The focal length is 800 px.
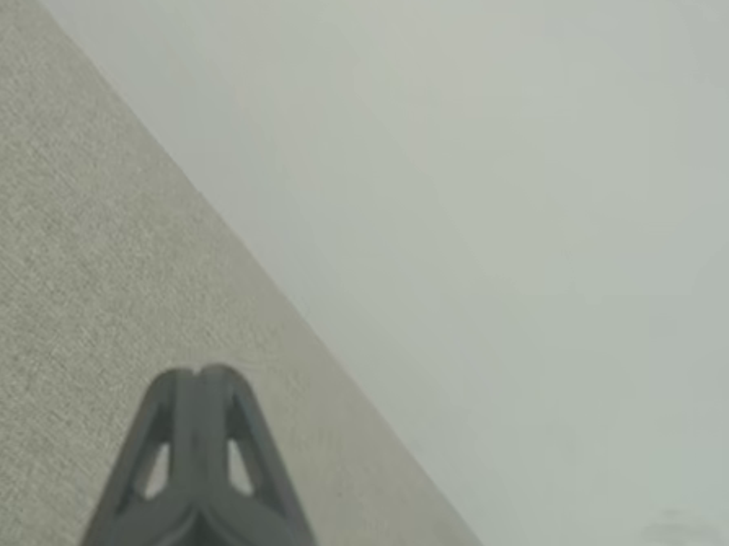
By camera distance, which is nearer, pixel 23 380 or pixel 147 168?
pixel 23 380

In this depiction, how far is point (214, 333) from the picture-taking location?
0.346m

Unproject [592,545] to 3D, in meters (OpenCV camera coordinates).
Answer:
(0.247, 0.298, 0.901)

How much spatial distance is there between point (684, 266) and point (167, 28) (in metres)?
0.467

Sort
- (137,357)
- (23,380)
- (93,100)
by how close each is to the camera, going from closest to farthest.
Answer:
(23,380) < (137,357) < (93,100)

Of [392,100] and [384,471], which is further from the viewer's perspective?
[392,100]

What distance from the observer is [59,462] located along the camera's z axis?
22.6 cm

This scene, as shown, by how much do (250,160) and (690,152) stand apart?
1.123 feet

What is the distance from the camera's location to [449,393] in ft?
2.602

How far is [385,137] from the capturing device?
65.9 centimetres

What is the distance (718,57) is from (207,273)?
0.441 meters

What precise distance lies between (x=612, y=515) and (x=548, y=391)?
0.622 ft

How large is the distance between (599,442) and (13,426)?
70.3 centimetres

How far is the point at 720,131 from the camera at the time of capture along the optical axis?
2.160 ft

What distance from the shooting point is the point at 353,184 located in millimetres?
680

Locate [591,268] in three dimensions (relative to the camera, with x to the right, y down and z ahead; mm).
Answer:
(189, -4, 720)

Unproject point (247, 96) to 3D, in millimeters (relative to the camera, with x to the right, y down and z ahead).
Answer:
(-94, -141, 640)

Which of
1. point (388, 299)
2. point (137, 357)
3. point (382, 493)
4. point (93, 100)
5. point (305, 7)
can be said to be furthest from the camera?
point (388, 299)

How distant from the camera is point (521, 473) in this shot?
84.7cm

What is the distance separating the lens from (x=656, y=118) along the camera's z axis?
2.140ft

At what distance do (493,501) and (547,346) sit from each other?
207mm

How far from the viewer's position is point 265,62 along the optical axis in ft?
2.051

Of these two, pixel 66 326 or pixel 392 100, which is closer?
pixel 66 326
